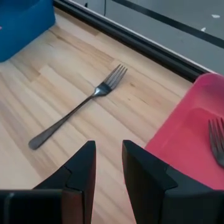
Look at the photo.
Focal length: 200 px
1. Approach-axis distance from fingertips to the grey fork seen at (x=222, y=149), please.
13.6 centimetres.
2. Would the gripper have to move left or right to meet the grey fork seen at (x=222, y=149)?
Right.
